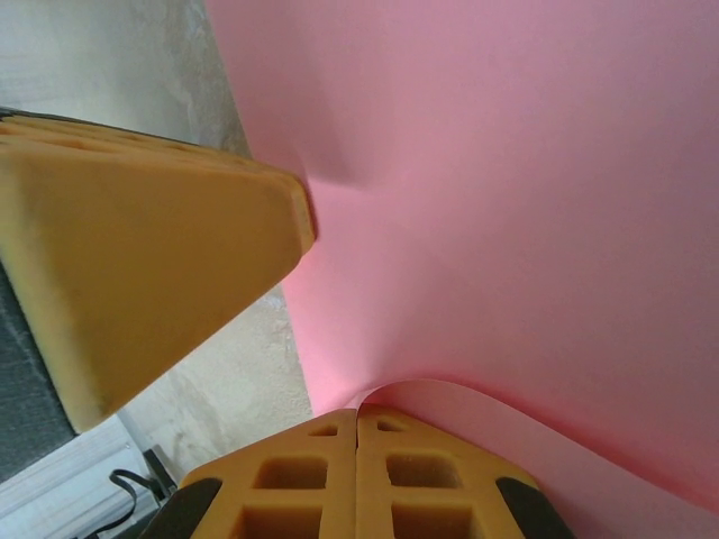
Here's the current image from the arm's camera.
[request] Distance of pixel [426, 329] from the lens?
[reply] About 78 mm
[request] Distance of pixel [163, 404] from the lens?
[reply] About 319 mm
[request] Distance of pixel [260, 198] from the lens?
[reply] About 67 mm
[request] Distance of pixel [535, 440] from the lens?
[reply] About 65 mm
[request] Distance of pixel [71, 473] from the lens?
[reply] About 652 mm
